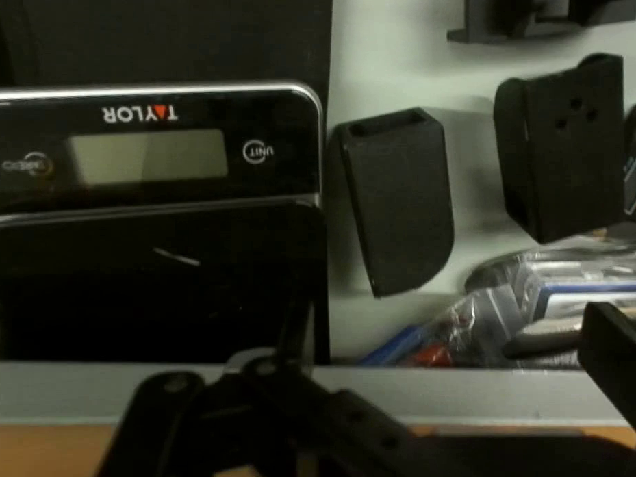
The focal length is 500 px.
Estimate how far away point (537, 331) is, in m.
0.265
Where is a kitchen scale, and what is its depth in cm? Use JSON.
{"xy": [146, 150], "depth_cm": 21.3}
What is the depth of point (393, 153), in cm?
22.0
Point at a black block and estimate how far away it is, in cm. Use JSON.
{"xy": [560, 150], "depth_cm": 22.7}
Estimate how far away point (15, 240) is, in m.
0.216
